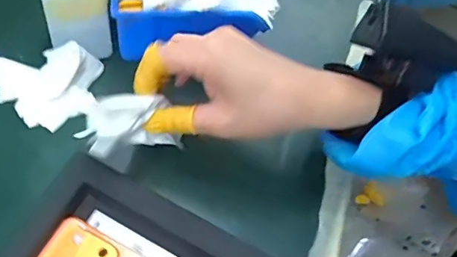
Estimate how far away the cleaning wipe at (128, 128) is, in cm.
35.5
